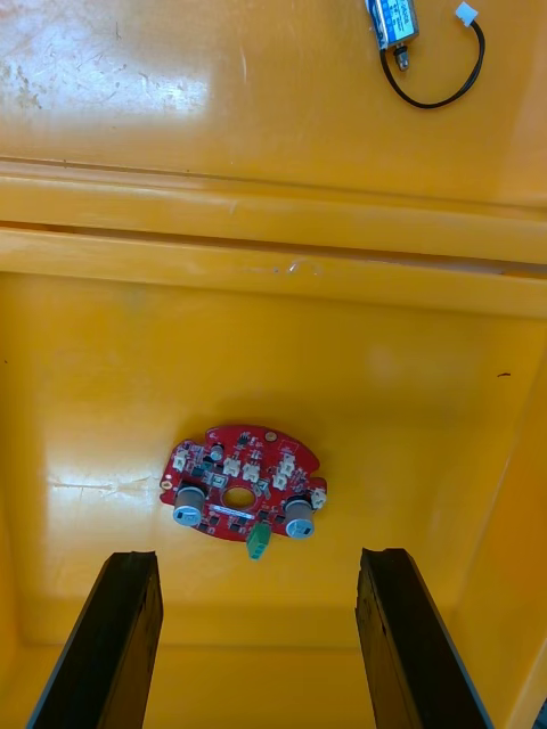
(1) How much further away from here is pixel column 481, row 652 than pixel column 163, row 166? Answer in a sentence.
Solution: It's 0.090m deeper.
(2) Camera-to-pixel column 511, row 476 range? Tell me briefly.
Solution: Roughly 0.265m from the viewpoint.
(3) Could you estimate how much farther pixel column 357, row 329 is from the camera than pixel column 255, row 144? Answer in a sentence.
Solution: It's 0.031m farther away.
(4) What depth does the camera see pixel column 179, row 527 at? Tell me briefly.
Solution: Maybe 0.270m.
